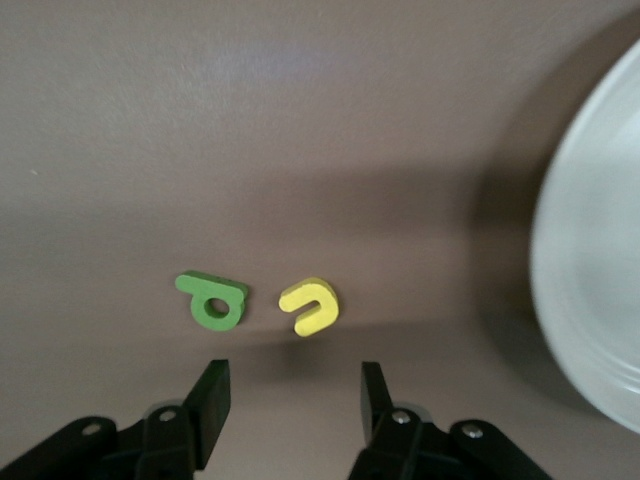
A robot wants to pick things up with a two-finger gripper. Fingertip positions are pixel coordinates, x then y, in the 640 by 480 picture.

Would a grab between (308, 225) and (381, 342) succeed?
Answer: No

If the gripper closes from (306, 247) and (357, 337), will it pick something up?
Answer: No

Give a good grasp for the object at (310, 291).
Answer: [[269, 325], [355, 281]]

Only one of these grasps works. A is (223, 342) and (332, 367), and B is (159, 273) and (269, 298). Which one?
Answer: B

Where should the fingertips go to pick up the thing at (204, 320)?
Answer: [[203, 340], [221, 253]]

